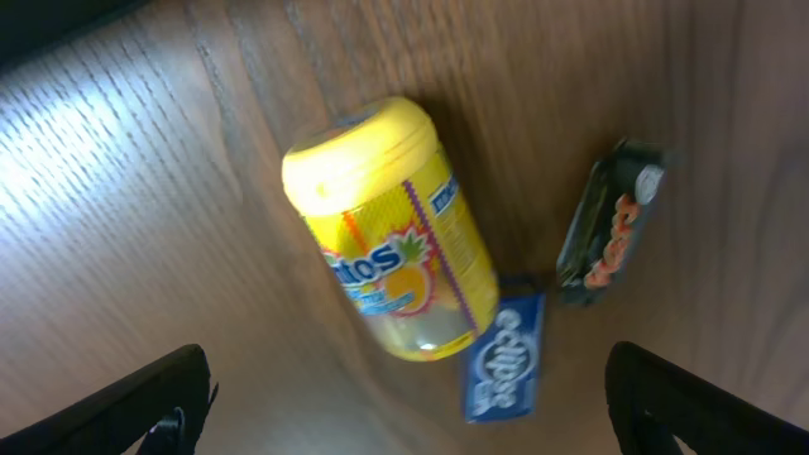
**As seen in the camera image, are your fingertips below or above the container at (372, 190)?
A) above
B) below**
B

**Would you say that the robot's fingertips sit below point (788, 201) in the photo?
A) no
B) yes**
B

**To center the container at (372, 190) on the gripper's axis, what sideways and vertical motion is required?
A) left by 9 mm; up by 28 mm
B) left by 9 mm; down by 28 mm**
A

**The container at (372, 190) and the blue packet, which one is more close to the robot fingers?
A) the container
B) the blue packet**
A

